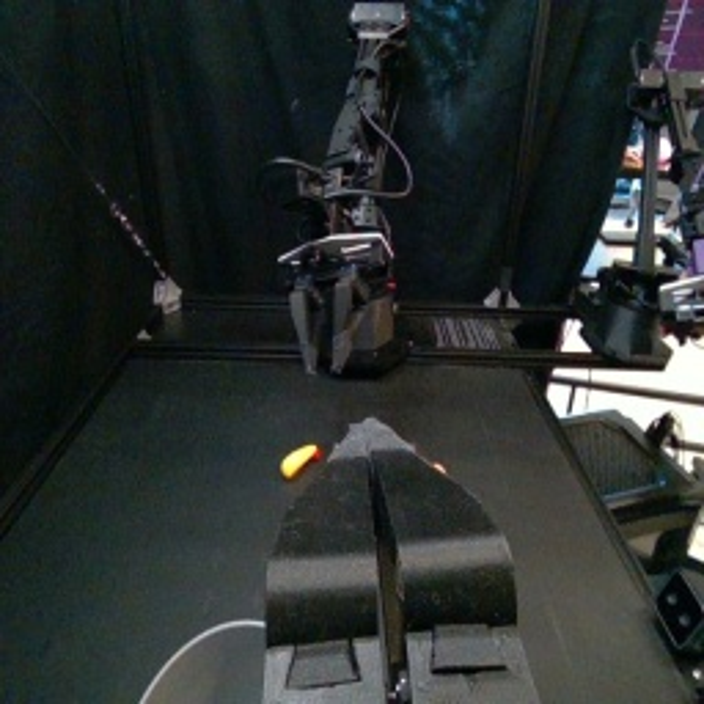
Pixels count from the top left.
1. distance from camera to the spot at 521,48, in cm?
85.6 cm
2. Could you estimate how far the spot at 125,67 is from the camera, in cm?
87.1 cm
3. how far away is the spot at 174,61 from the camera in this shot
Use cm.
90.8 cm
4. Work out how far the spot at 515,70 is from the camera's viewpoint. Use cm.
87.0 cm
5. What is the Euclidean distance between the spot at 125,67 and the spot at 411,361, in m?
0.733 m
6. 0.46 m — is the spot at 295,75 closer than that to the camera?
no
